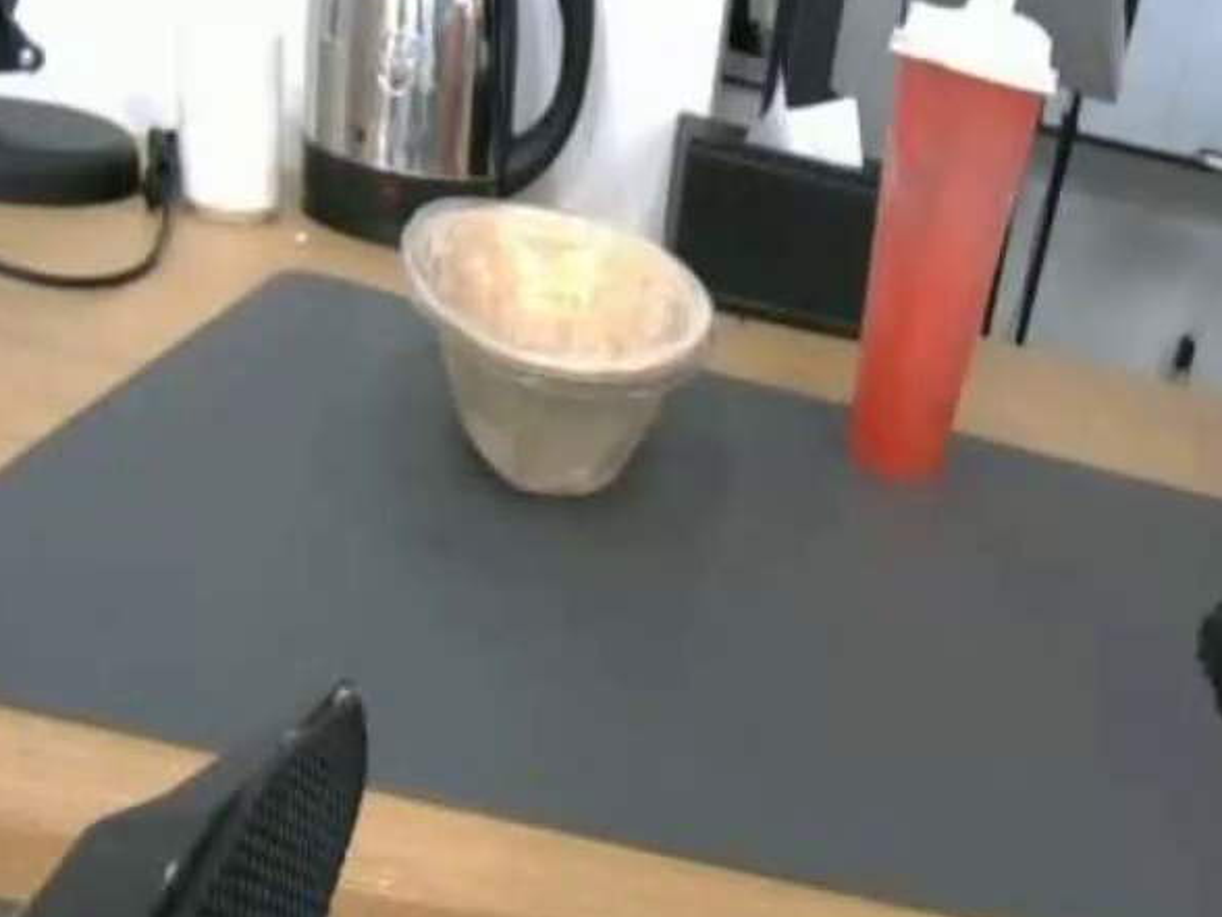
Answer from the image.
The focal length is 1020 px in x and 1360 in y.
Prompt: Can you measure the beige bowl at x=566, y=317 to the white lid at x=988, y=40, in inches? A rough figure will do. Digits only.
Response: 10

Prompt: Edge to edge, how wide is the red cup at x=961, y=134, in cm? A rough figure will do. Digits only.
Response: 6

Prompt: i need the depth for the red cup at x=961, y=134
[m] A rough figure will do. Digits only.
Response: 0.51

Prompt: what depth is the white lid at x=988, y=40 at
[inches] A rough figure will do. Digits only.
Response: 20

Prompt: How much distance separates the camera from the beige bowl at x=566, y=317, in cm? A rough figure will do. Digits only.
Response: 58

